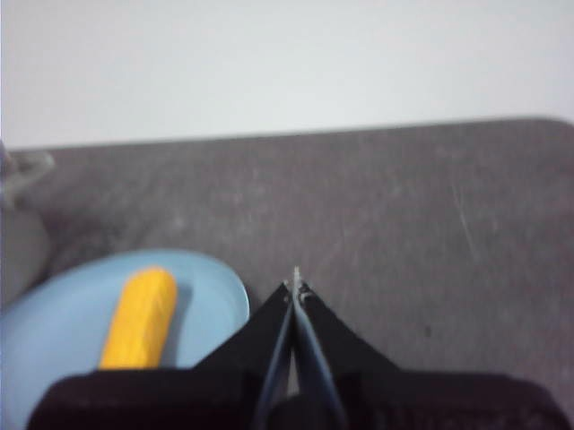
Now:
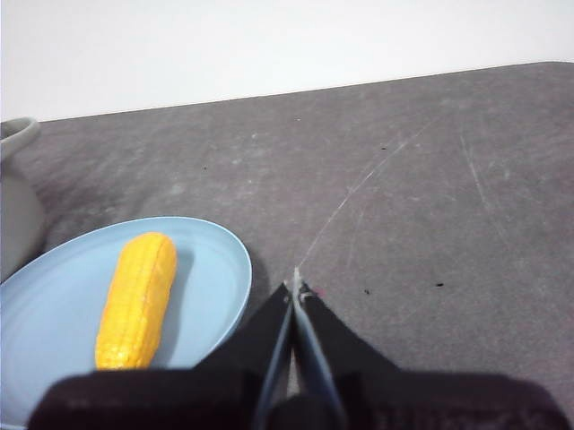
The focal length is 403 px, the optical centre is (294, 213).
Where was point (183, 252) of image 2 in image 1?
[183, 287]
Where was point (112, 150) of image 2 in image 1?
[117, 180]
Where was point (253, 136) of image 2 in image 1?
[254, 174]
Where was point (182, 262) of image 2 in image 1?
[182, 297]
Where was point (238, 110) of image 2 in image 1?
[241, 147]
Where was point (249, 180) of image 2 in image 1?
[249, 217]
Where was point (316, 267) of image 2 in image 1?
hidden
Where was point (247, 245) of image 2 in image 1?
[246, 281]
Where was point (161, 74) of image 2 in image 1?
[170, 110]
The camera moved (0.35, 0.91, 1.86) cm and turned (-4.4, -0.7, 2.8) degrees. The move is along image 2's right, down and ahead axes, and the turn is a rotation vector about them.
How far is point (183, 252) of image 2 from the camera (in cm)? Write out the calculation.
Match in image 1: (183, 287)
Lens distortion: small
Without the rotation = (183, 287) rotated by (4.4, 0.7, -2.8) degrees = (192, 260)
Shift in x = 192 − 183 = 9 px, too small to triangulate
Estimated depth ≈ 36.0 cm
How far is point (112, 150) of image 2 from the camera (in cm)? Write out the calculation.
Match in image 1: (117, 180)
Lens distortion: small
Without the rotation = (117, 180) rotated by (4.4, 0.7, -2.8) degrees = (119, 157)
Shift in x = 119 − 112 = 7 px, too small to triangulate
Estimated depth ≈ 60.6 cm
